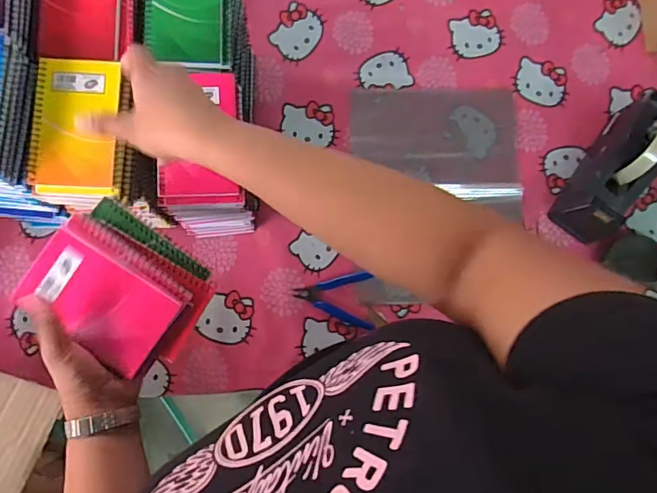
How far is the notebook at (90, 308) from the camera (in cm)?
43.7
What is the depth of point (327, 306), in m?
0.68
